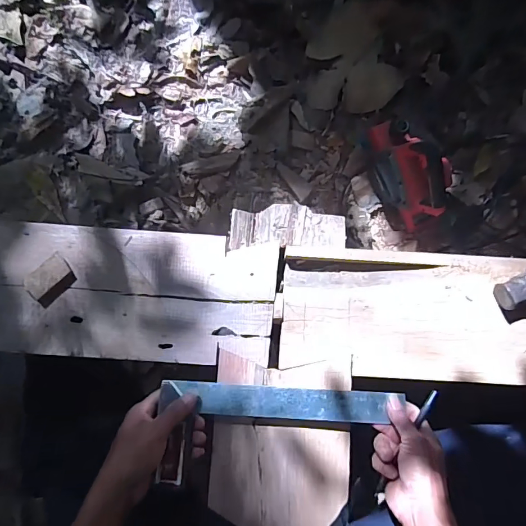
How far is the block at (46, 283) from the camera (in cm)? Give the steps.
Edge pixels: (31, 296), (68, 263)
Actual span ≈ 6.6 cm
Span in pixels = √((68 − 31)² + (296 − 263)²) = 50 px
Focal length ≈ 410 px
Distance = focal length × actual span / span in pixels = 410 × 6.6 / 50 = 54.1 cm
